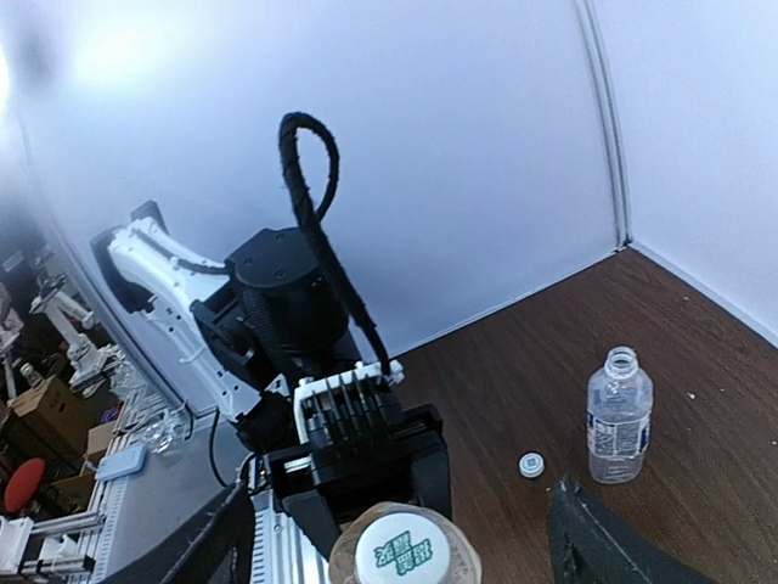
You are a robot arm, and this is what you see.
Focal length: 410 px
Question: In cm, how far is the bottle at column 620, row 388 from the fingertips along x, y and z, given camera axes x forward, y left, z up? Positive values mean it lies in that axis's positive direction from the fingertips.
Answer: (23.9, -20.5, -3.6)

